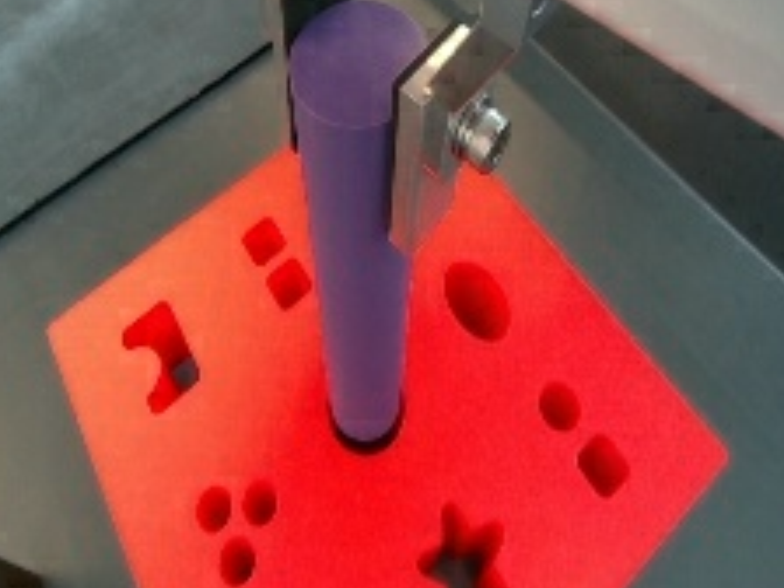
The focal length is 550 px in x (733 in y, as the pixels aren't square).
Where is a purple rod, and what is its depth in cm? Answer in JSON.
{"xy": [348, 64], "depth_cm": 12.3}
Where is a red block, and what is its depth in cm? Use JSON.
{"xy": [540, 449], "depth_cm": 23.9}
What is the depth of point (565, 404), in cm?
25.5
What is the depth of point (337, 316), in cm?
17.2
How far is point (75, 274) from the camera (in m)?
0.345
